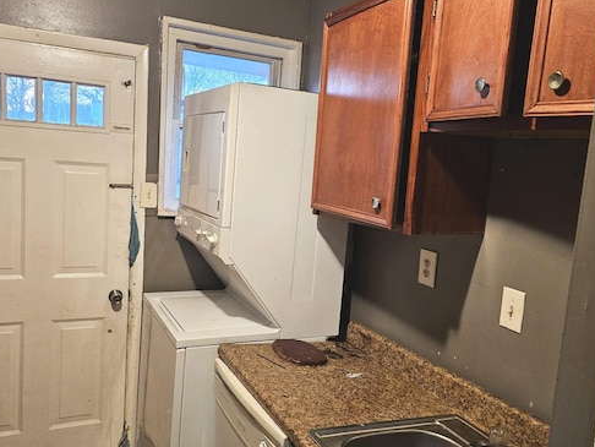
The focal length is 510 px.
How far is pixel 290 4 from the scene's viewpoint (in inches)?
103

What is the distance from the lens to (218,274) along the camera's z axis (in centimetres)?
257

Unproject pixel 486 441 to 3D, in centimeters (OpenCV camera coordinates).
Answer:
(53, 61, 145)

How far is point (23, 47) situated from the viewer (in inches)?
85.5

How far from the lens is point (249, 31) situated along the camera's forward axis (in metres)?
2.56

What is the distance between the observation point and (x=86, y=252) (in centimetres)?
240

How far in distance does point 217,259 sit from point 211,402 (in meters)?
0.58

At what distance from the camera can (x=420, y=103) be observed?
1446 millimetres

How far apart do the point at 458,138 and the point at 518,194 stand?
0.23m

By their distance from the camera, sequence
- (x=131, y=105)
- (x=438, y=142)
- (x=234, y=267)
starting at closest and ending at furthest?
(x=438, y=142)
(x=234, y=267)
(x=131, y=105)

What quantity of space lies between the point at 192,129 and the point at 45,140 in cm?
65

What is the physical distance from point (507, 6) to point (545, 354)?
90 centimetres

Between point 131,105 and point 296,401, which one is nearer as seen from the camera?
point 296,401

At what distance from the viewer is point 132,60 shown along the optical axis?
2.36 m

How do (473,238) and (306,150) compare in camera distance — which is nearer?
(473,238)

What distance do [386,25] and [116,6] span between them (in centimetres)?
137

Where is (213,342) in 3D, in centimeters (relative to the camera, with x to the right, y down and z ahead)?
(-32, 46, 196)

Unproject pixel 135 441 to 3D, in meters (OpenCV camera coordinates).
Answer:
(-0.82, 1.10, 2.59)

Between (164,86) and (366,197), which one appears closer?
(366,197)

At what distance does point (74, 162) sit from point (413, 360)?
1.69 m

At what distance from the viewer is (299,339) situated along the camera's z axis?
7.00ft

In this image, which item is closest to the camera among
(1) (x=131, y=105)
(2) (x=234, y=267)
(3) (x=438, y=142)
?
(3) (x=438, y=142)

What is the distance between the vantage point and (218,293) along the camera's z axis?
2616 mm
